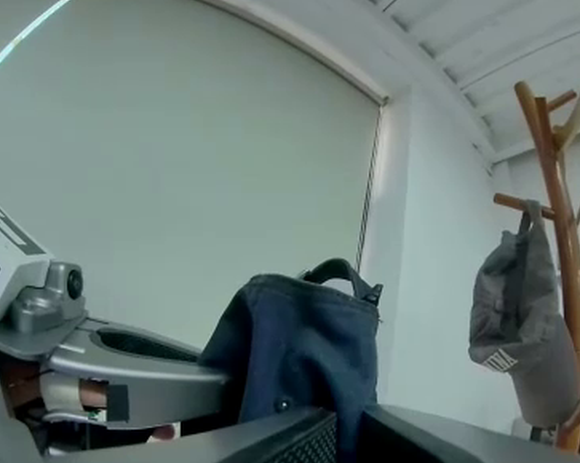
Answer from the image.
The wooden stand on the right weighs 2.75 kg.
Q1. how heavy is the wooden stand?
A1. 2.75 kg

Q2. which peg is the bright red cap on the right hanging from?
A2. The cap hanging on the right is grey, not red, and it's on the peg sticking out to the left.

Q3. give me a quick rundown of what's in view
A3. A navy fabric item with a strap sits by the dark gripper jaws at the bottom, with grey robot hardware to the left. On the right, a grey cap hangs from a wooden stand. Behind are a large pale blind-like panel, white walls and a white ceiling.

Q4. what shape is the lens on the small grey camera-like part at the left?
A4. round

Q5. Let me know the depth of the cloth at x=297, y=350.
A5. 4.1 inches

